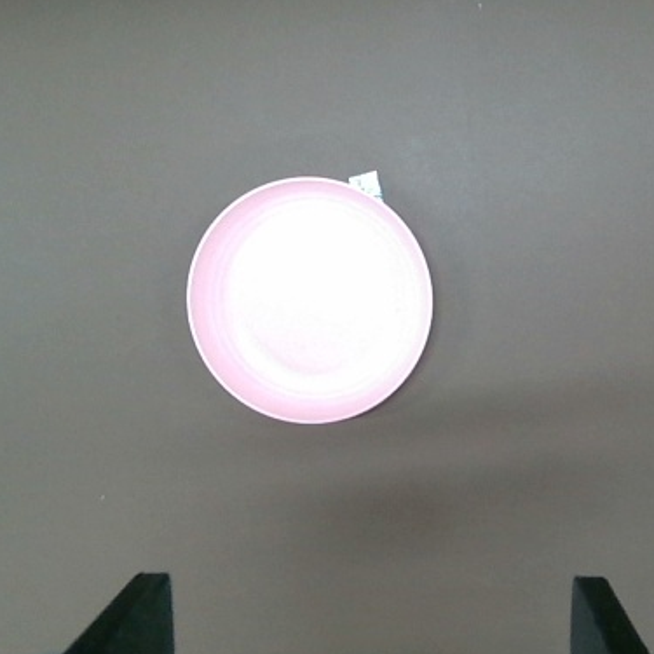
(1) find the forward offset of the pink plate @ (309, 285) from the fingertips along the gripper's axis
Solution: 39.3 centimetres more.
(2) Find the left/right offset of the pink plate relative to the tips of the gripper.
Solution: 7.8 centimetres to the left to line up with the pink plate.
